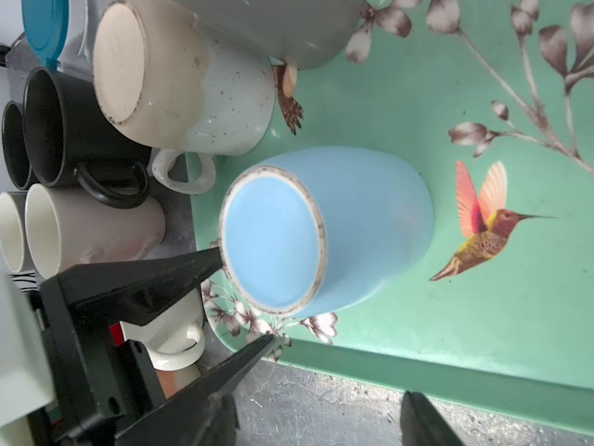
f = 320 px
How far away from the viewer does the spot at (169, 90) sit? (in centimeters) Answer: 19.0 centimeters
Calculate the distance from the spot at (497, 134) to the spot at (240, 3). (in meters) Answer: 0.144 meters
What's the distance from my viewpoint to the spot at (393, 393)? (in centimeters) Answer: 21.7 centimeters
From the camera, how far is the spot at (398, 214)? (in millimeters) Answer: 149 millimeters
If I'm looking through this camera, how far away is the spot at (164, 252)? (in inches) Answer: 14.6 inches
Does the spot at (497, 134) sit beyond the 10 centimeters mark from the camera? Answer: yep
